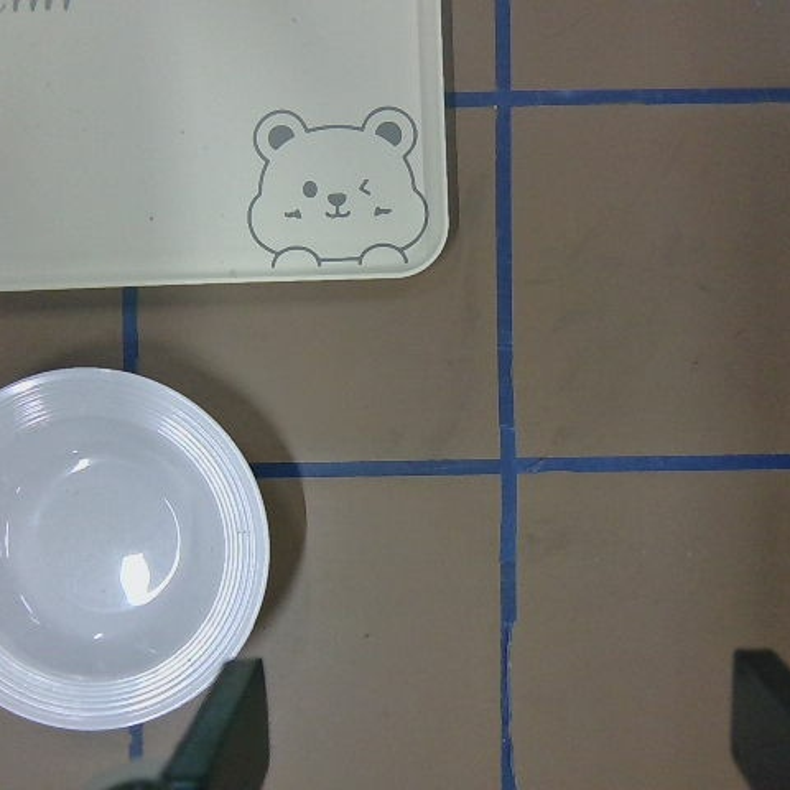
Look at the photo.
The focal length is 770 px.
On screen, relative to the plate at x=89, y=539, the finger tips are lower.
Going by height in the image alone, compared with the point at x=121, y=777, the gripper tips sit higher.
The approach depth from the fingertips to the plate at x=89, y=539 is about 33.0 centimetres.
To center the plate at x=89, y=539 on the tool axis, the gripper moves 23.9 centimetres to the left and 7.3 centimetres down.
